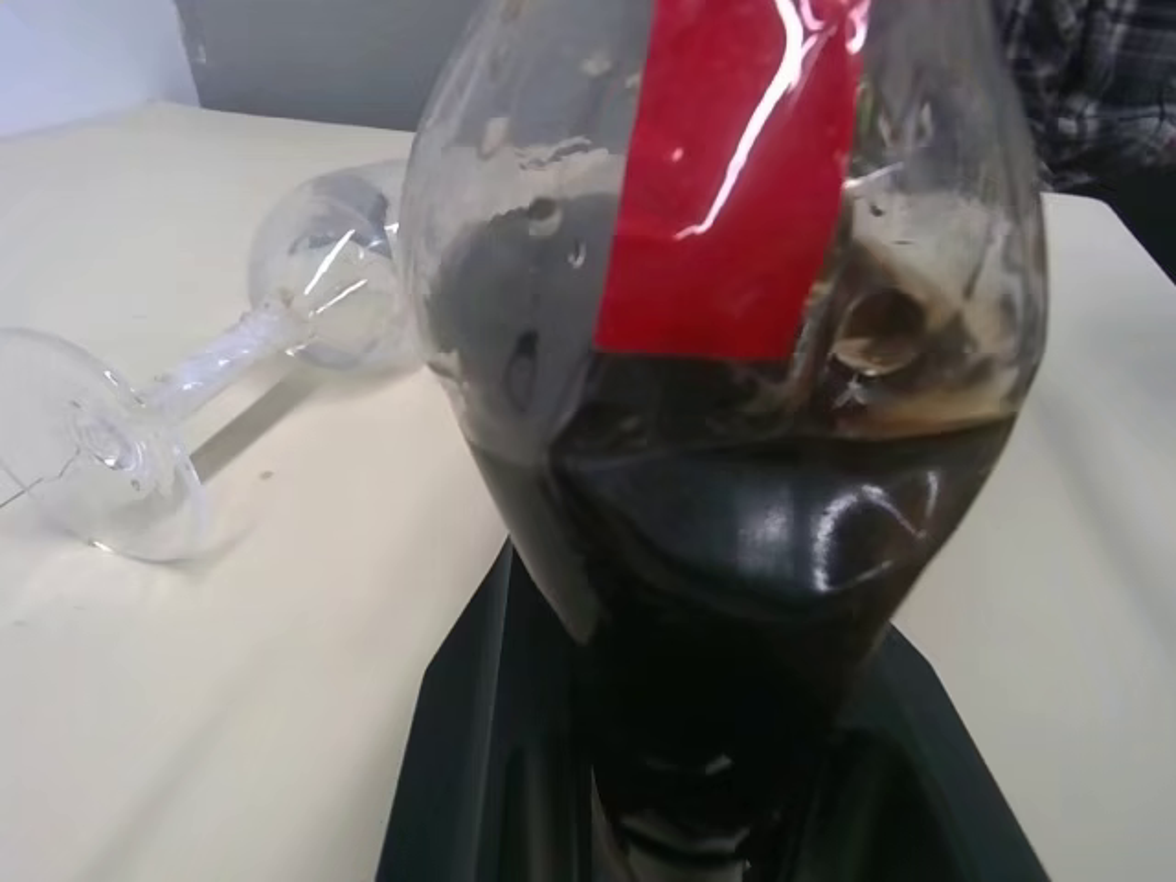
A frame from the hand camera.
Held up as a printed transparency and seen from its reverse side, which side of the stem at 263,331 would the red label at 675,294 be on, right or left?
=> Left
If the red label at 675,294 is struck on the side facing away from the stem at 263,331, which way does it get knocked from the camera's view, right or left?
=> Left
Moving the stem at 263,331 and the red label at 675,294 only sideways so that one eclipses the other as seen from the camera, which gets eclipsed, the red label at 675,294 or the stem at 263,331?
=> The stem
If a lamp at the camera lit two equally pale objects, which would get less light, the stem at 263,331 or the red label at 675,294?
=> The stem
